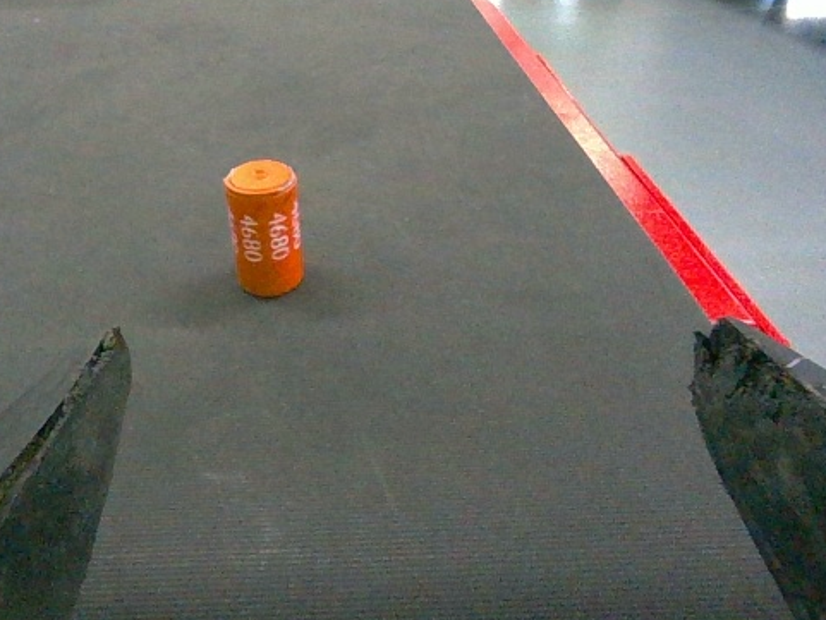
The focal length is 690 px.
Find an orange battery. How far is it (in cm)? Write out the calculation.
Location: (261, 227)
Edges: (259, 161), (270, 298)
Span in pixels = sqrt((270 - 259)^2 + (298 - 161)^2) = 137 px
Actual span: about 8.8 cm
Distance = focal length * actual span / span in pixels = 690 * 8.8 / 137 = 44.3 cm
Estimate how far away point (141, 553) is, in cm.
30.5
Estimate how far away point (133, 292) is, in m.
0.454
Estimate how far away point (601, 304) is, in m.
0.431
